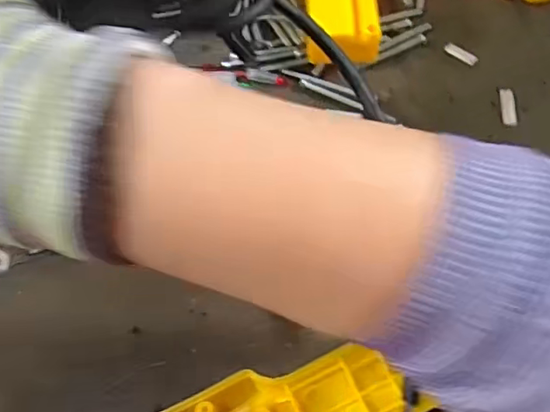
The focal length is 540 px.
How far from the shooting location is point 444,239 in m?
0.13

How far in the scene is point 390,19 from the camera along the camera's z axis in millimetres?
354

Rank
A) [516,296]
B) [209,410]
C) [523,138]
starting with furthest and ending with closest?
[523,138] → [209,410] → [516,296]

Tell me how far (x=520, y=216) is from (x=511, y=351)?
34 mm

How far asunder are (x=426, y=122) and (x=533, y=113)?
0.214 ft

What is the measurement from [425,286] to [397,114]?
0.691 ft

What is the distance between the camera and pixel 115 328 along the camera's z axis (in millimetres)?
277

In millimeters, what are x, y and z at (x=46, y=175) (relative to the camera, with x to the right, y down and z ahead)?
(-54, -7, 132)

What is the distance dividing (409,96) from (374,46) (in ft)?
0.13

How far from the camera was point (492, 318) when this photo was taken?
0.13 m

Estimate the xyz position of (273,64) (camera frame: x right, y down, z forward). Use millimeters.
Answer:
(0, -90, 340)

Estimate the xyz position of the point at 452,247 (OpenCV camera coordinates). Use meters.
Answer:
(0.044, 0.010, 0.130)

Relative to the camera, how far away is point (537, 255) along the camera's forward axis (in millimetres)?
128

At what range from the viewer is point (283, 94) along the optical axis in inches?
13.05

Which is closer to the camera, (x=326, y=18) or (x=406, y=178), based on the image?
(x=406, y=178)

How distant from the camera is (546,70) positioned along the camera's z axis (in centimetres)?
32.6

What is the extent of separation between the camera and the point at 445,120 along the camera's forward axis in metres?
0.32

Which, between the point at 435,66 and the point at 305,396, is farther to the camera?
the point at 435,66

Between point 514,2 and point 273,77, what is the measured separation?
170 mm

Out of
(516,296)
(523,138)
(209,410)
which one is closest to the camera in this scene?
(516,296)

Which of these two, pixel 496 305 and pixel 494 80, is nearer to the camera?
pixel 496 305

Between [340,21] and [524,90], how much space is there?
12.0 cm

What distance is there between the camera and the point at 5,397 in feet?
0.88
